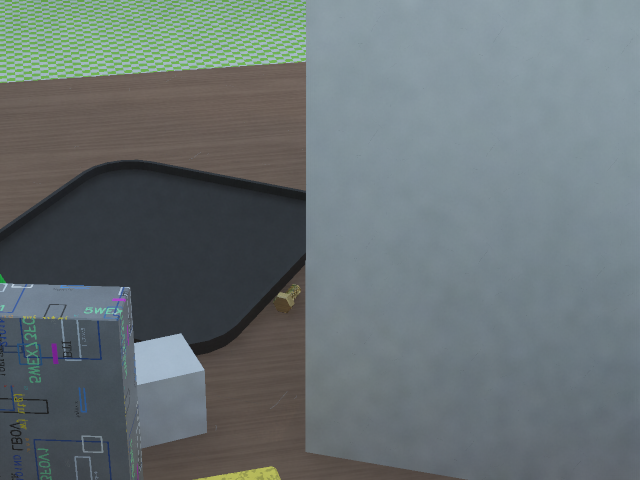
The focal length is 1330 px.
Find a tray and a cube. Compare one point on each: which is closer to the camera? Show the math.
Tray: at (165, 245), depth ~ 122.6 cm
Cube: at (169, 390), depth ~ 94.2 cm
Compare the depths: 94.2 < 122.6
Closer to the camera: cube
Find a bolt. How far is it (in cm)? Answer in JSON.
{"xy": [286, 299], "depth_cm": 111.7}
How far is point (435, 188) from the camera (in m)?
0.831
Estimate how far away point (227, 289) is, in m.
1.153
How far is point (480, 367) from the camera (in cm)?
88.0
